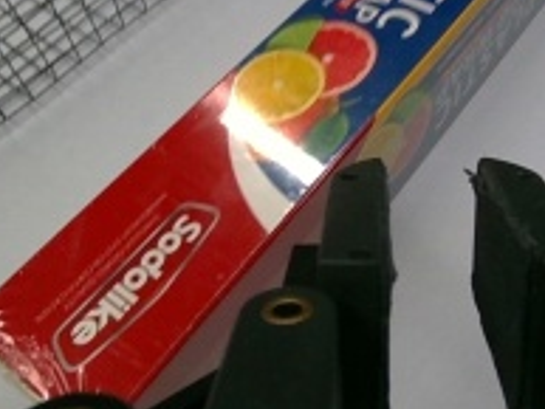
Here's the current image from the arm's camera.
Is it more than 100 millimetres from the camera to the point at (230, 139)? Yes
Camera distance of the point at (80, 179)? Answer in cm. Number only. 25.8
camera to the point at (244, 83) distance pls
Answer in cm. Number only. 19.7
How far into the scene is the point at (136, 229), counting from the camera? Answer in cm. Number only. 17.6
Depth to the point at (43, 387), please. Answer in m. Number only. 0.158
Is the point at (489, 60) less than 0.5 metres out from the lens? Yes
